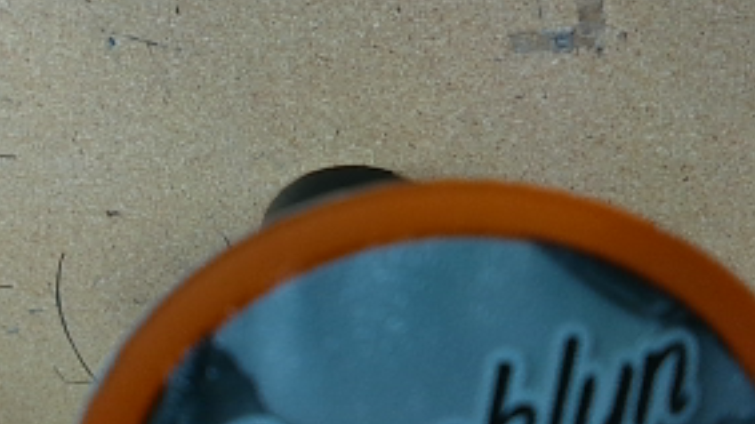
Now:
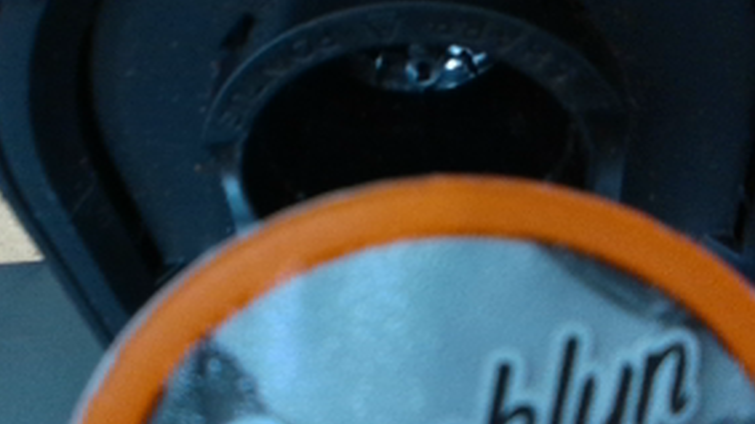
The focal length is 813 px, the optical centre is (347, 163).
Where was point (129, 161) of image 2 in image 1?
out of view
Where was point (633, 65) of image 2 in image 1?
out of view
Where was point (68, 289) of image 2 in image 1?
out of view
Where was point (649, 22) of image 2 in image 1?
out of view
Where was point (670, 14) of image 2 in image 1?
out of view
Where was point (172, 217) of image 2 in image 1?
out of view
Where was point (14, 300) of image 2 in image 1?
out of view
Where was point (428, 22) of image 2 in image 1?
out of view
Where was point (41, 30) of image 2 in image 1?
out of view
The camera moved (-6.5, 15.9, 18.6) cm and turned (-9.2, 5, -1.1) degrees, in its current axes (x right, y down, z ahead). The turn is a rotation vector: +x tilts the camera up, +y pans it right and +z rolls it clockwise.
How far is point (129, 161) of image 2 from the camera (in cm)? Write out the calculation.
In image 1: out of view, so can't triangulate
Depth ≈ 12.6 cm
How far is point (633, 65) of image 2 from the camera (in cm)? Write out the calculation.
In image 1: out of view, so can't triangulate
Depth ≈ 10.6 cm
